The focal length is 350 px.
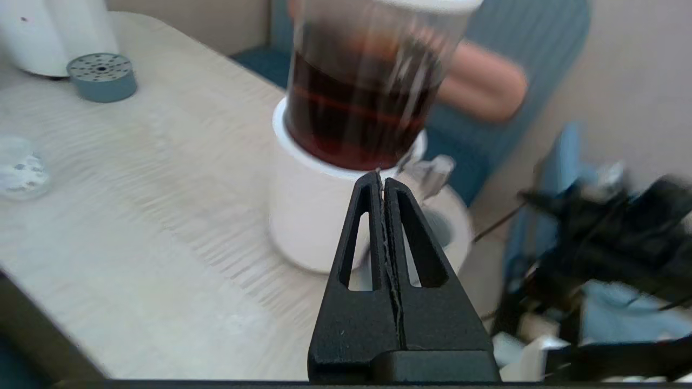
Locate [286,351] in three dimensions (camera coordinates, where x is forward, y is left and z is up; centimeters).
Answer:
(50.6, 8.8, -22.2)

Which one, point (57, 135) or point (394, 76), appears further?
point (57, 135)

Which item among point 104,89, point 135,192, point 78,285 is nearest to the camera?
point 78,285

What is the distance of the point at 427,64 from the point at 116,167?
2.026 ft

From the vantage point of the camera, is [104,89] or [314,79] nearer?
[314,79]

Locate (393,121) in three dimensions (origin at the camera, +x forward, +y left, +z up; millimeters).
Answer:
(393, -52, 87)

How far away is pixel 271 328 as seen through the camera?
0.525 meters

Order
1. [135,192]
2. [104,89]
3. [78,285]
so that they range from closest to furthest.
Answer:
[78,285], [135,192], [104,89]

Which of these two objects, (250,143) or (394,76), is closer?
(394,76)

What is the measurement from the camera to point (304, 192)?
1.534 ft

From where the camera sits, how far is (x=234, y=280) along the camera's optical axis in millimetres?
564

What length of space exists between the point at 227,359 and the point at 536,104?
1145 millimetres

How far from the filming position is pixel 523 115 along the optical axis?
3.859 feet

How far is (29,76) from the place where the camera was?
0.800 m

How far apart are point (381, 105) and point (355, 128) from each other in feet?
0.131

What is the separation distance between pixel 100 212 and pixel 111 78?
36.6cm

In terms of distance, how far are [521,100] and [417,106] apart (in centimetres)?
91.5

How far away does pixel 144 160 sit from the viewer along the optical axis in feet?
2.294

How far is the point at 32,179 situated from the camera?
0.566 meters

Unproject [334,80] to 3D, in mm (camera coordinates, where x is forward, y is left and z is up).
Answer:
(367, 13, 124)

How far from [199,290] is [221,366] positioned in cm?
12.2

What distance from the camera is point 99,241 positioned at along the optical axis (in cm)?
56.2

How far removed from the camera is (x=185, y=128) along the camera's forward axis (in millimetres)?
787
